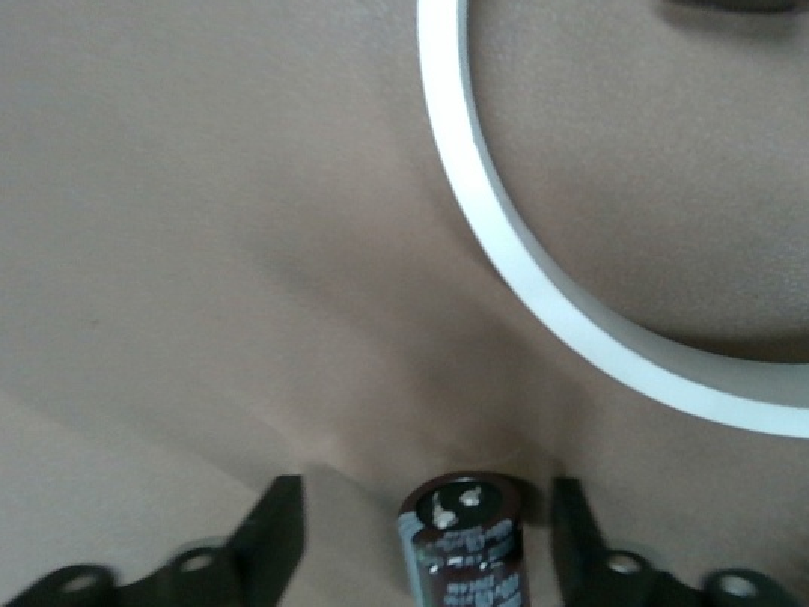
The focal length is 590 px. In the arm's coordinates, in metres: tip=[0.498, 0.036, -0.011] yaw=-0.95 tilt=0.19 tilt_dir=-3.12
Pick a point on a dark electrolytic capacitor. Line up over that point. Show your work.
Dark electrolytic capacitor: at (467, 567)
Where the gripper would land: (426, 522)
Gap right in the picture ≈ 0.014 m
Gap up in the picture ≈ 0.008 m (measured in the arm's xy plane; from this camera angle, the point appears below the landing spot)
Picture right, in the arm's axes = (cos(yaw), sin(yaw)) = (cos(-0.95), sin(-0.95)) = (0.582, -0.813)
Picture up, in the arm's axes = (-sin(yaw), cos(yaw)) = (0.813, 0.582)
Move = gap right * picture right + gap up * picture up = 0.014 * (0.582, -0.813) + 0.008 * (0.813, 0.582) = (0.015, -0.007) m
Target = tip + move = (0.498, 0.036) + (0.015, -0.007) = (0.513, 0.029) m
Distance to move = sqrt(0.015^2 + (-0.007)^2) = 0.017 m
Lined up before moving (within 0.02 m)? 0.017 < 0.02, so yes
